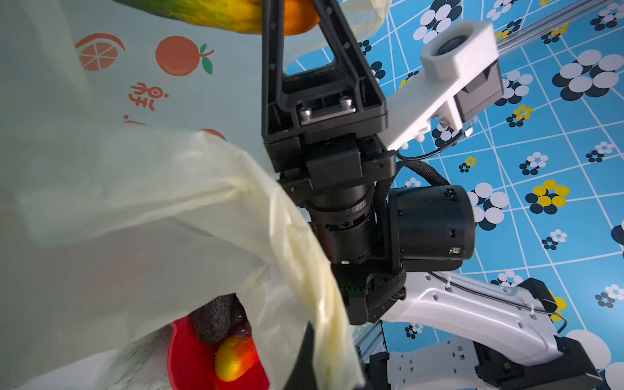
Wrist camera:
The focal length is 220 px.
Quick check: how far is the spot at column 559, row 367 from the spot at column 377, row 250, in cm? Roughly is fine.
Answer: 24
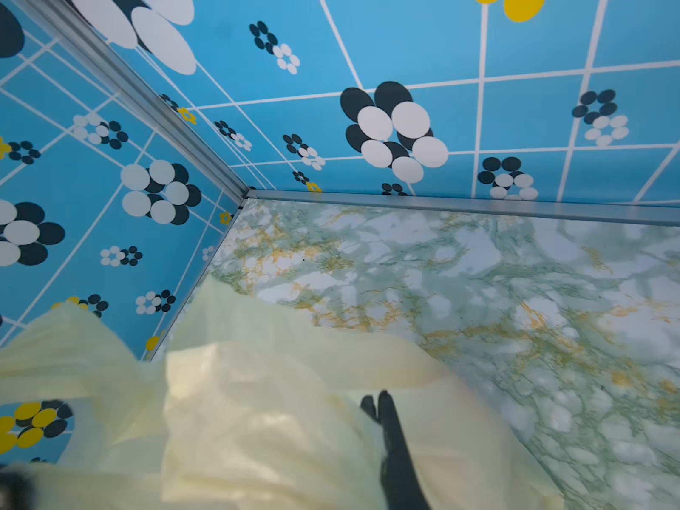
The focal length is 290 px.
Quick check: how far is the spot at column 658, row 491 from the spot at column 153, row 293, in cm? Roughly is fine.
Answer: 81
